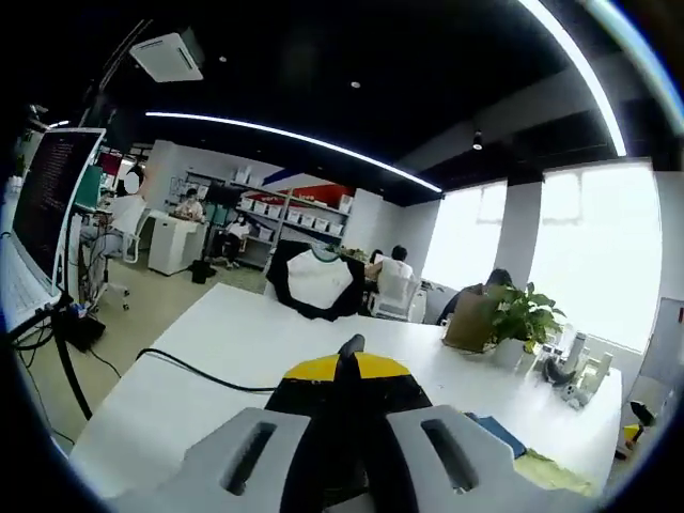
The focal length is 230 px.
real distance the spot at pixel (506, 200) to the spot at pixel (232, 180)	17.7 ft.
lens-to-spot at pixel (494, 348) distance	2.7 ft.
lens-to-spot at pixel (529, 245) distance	6.8 ft.
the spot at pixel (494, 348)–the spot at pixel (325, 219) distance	15.0 ft.
